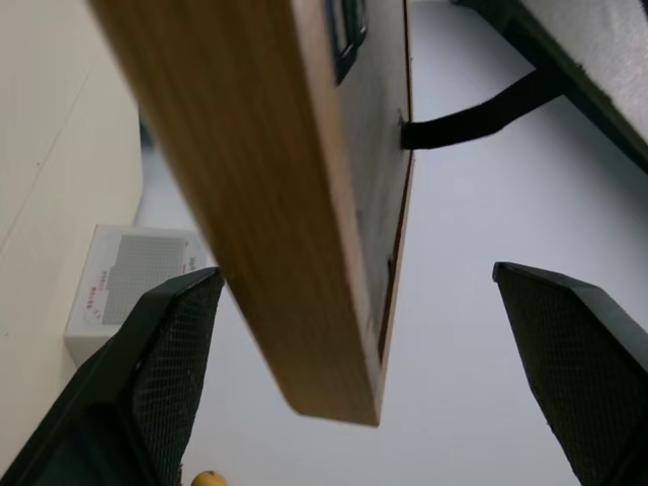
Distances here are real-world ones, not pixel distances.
The distance from the spot at pixel x=596, y=301 to the spot at pixel x=378, y=408 is two inches.
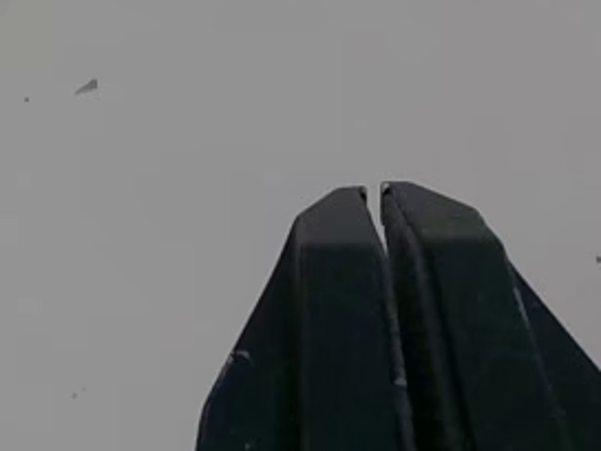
The distance from the spot at pixel x=96, y=158 to the spot at pixel x=160, y=93 is one inch.
